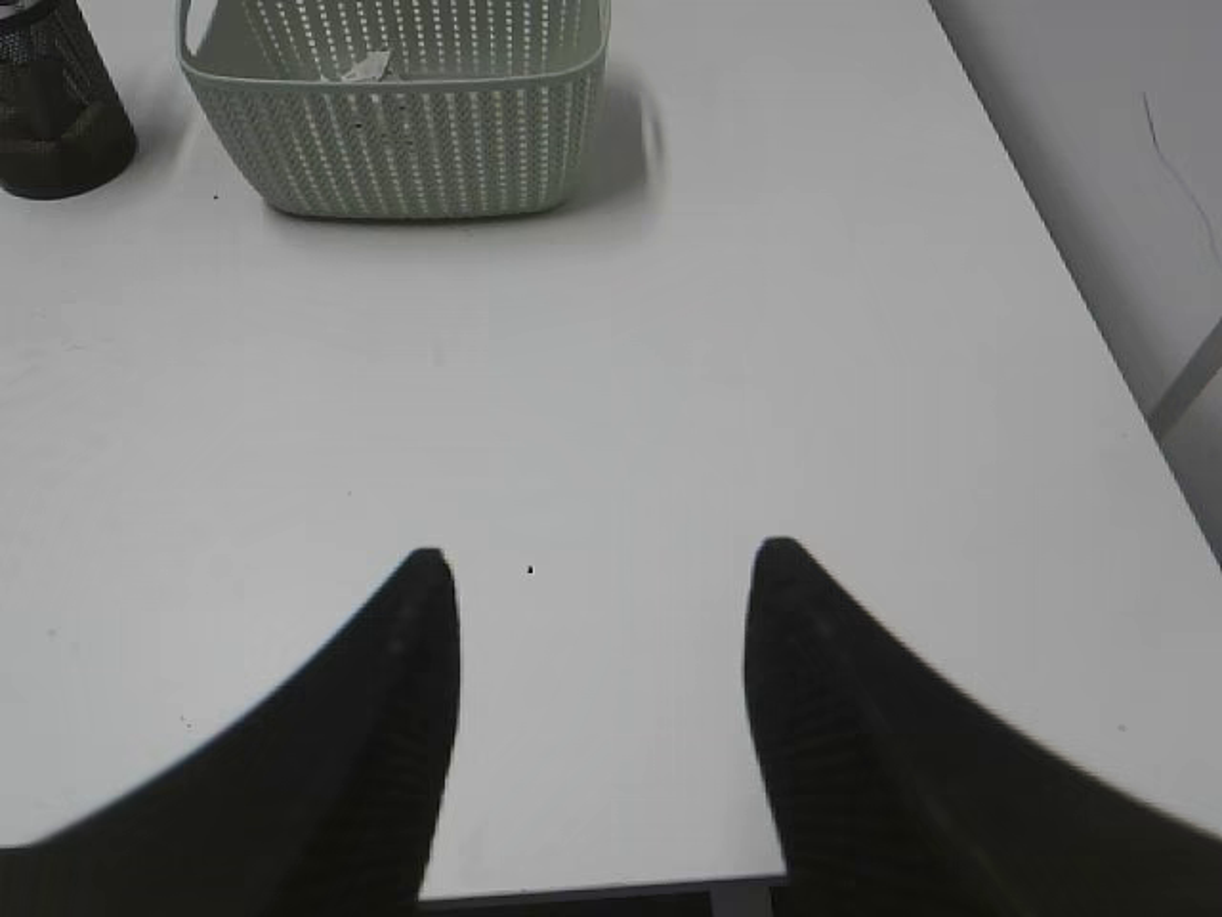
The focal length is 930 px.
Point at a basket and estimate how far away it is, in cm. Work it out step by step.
Pixel: (358, 109)
Endpoints: (205, 109), (596, 109)
Size in pixels = 596 - 205 = 391 px
Physical size: about 18.3 cm
Depth = focal length * physical size / size in pixels = 930 * 18.3 / 391 = 43.5 cm
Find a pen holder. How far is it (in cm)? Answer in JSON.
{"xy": [65, 128], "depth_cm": 49.1}
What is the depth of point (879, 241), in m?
0.486
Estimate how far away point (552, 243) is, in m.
0.488
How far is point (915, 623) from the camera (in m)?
0.355
